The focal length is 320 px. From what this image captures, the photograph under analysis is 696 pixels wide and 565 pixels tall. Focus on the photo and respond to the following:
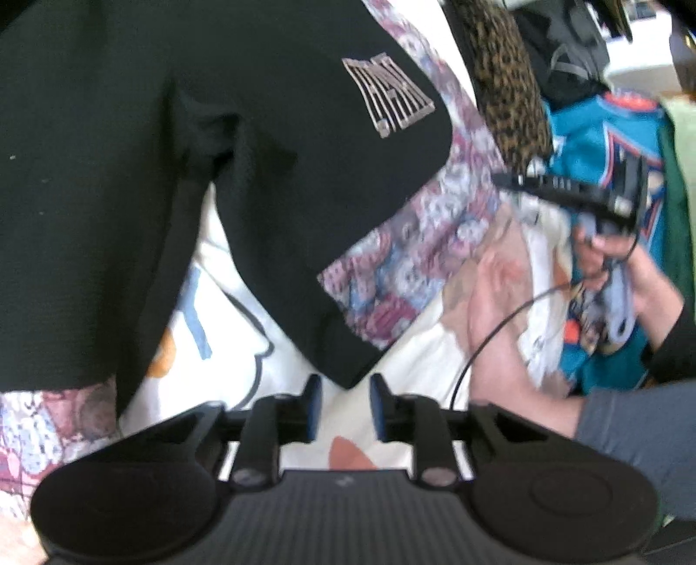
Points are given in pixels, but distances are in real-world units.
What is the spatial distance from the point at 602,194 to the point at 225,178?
1.146 feet

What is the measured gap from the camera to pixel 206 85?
0.480ft

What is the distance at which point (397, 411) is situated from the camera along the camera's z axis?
100 millimetres

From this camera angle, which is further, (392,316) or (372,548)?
(392,316)

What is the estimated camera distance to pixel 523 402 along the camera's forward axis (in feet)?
0.909

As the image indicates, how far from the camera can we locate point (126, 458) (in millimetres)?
56

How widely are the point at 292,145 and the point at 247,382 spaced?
0.475ft

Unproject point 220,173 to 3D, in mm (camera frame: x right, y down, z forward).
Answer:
(-70, -75, 161)

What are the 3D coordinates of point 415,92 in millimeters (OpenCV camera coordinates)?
(66, -202, 249)

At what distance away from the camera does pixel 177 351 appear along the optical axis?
149 millimetres

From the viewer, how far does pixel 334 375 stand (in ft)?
0.695

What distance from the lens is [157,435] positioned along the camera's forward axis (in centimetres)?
7.2

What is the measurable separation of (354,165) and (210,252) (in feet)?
0.393

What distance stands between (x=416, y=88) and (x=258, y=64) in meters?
0.160

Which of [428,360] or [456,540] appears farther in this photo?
[428,360]

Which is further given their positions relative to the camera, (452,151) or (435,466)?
(452,151)

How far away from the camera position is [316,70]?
18.9 cm

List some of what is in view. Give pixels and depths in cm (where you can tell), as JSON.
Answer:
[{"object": "teal printed garment", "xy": [609, 144]}, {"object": "black garment", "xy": [183, 165], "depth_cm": 14.4}, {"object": "logo", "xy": [387, 96], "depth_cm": 23.3}, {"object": "teddy-bear patterned throw", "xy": [405, 252], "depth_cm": 24.7}]
